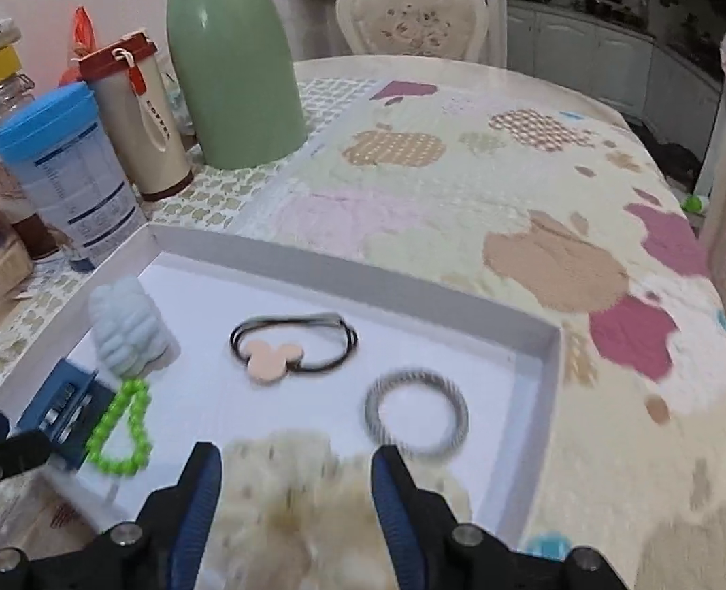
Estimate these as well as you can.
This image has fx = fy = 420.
The camera sees the point at <533, 390> at a depth of 23.5 cm.
The camera sees the red-lidded cup at <137, 114> at a depth of 34.0 cm.
The camera sees the blurred cream scrunchie at <304, 536> at a depth of 15.7 cm.
The camera sees the point at <341, 43> at a depth of 129.4 cm.
